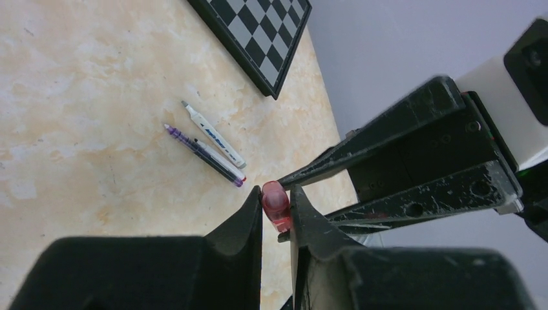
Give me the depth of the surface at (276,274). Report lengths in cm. 38.7
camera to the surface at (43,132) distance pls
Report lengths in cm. 20.7
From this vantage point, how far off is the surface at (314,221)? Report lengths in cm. 9.4
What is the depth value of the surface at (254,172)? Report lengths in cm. 38.9
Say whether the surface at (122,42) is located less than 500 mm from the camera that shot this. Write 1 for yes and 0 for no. 1
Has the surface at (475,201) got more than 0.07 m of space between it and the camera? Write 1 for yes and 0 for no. 1
